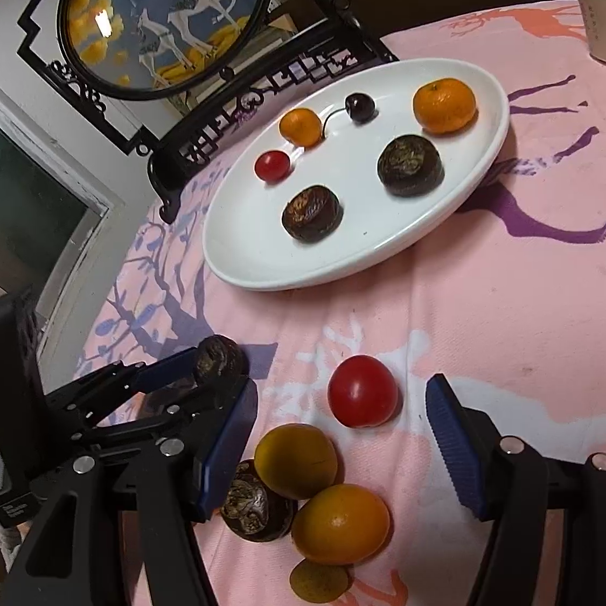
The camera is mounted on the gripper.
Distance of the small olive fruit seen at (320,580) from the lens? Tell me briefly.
The small olive fruit seen at (320,580) has a depth from the camera of 9.9 centimeters.
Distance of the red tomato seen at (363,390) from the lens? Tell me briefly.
The red tomato seen at (363,390) has a depth from the camera of 13.0 centimeters.
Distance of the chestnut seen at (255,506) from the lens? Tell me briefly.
The chestnut seen at (255,506) has a depth from the camera of 12.9 centimeters.
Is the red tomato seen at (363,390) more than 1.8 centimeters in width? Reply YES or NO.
YES
